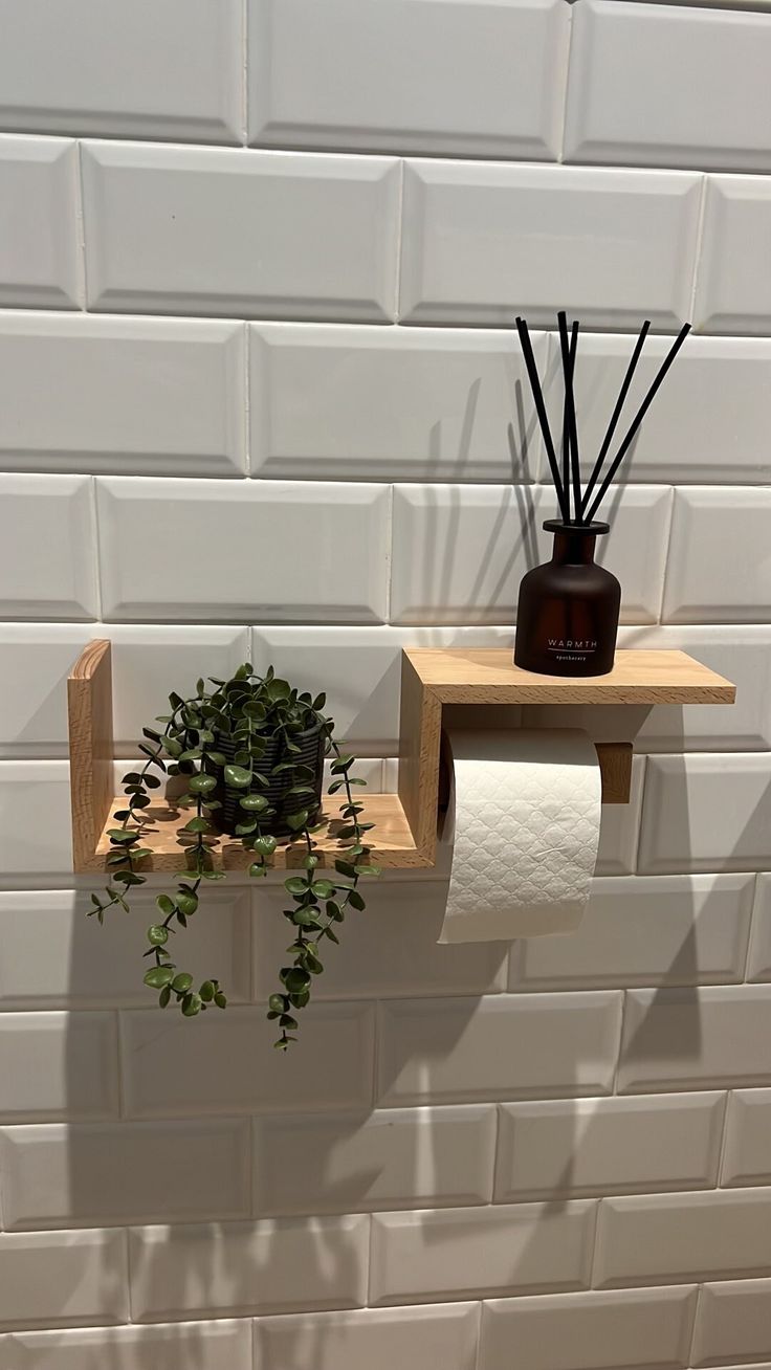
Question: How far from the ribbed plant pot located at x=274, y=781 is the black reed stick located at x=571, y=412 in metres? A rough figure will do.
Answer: 0.30 metres

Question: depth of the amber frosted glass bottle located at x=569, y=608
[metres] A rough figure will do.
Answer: 1.03 metres

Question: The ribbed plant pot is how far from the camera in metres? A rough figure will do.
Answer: 1.01 metres

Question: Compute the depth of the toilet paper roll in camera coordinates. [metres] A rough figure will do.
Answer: 1.04 metres

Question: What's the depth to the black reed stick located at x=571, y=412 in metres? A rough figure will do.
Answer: 1.04 metres

